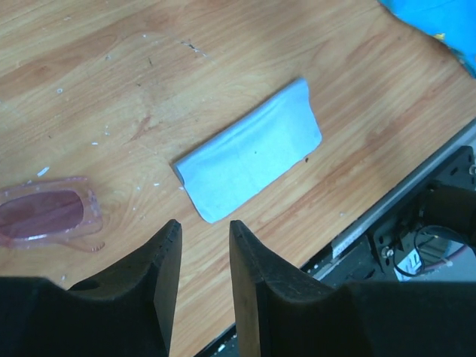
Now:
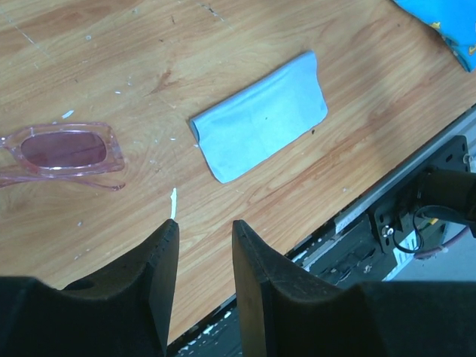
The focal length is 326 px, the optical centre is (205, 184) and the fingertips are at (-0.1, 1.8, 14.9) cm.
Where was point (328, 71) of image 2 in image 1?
[321, 96]
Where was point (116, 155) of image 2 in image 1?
[95, 212]
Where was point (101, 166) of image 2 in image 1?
[79, 227]
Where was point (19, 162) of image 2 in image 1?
out of view
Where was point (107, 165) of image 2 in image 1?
[86, 225]
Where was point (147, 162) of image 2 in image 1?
[130, 210]
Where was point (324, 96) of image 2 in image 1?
[318, 121]
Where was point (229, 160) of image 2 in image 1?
[217, 199]
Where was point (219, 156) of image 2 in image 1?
[206, 197]
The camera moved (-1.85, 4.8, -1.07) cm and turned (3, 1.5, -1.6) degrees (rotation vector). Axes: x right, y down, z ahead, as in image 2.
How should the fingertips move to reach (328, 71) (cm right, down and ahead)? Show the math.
Same point in image 1: (321, 96)
Lens distortion: small
Without the rotation = (321, 96) rotated by (-3, -1.5, 1.6) degrees = (312, 118)
Shift in y = 118 − 71 = 47 px
Pixels from centre = 118 − 184 = -66 px
Depth = (focal length × move down − pixels from centre × move ahead) ÷ shift = (326 × 4.8 − (-66) × (-1.07)) ÷ 47 = (1564.8 − 70.62) ÷ 47 = 1494.18 ÷ 47 = 31.8 cm
Right of the camera = (x − centre x) × depth ÷ focal length = (328 − 205) × 31.8 ÷ 326 = 12.0 cm
Down from the camera = (y − centre y) × depth ÷ focal length = (71 − 184) × 31.8 ÷ 326 = -11.0 cm
Offset = (right, down, depth) − fingertips = (12.0, -11.0, 31.8) − (-0.1, 1.8, 14.9) = (12.1, -12.8, 16.9) cm
Would the fingertips close on that exact spot? no
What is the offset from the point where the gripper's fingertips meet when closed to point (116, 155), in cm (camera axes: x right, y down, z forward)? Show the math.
Same point in image 1: (95, 212)
Lens distortion: small
Without the rotation = (95, 212) rotated by (-3, -1.5, 1.6) degrees = (84, 226)
Shift in y = 226 − 155 = 71 px
Pixels from centre = 226 − 184 = 42 px
Depth = (focal length × move down − pixels from centre × move ahead) ÷ shift = (326 × 4.8 − 42 × (-1.07)) ÷ 71 = (1564.8 − (-44.94)) ÷ 71 = 1609.74 ÷ 71 = 22.7 cm
Right of the camera = (x − centre x) × depth ÷ focal length = (116 − 205) × 22.7 ÷ 326 = -6.2 cm
Down from the camera = (y − centre y) × depth ÷ focal length = (155 − 184) × 22.7 ÷ 326 = -2.0 cm
Offset = (right, down, depth) − fingertips = (-6.2, -2.0, 22.7) − (-0.1, 1.8, 14.9) = (-6.1, -3.8, 7.8) cm
Would the fingertips close on that exact spot? no
